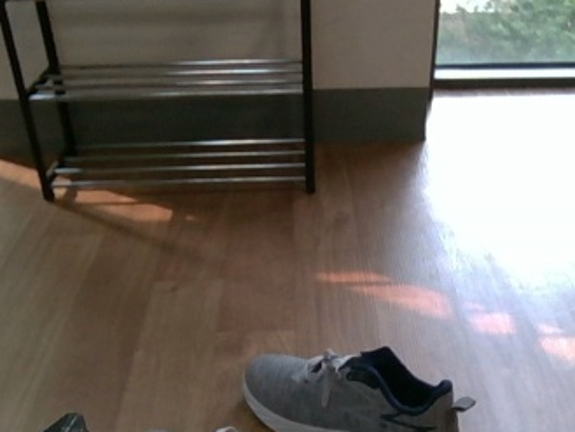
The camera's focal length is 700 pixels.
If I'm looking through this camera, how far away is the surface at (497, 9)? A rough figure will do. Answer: 178 cm, roughly.
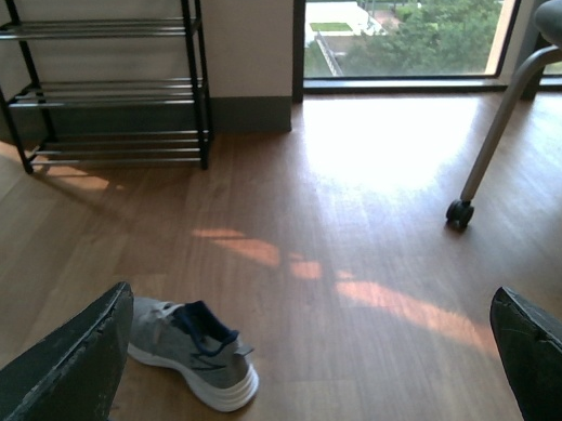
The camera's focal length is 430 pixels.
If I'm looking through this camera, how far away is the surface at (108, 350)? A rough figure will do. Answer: 9 cm, roughly.
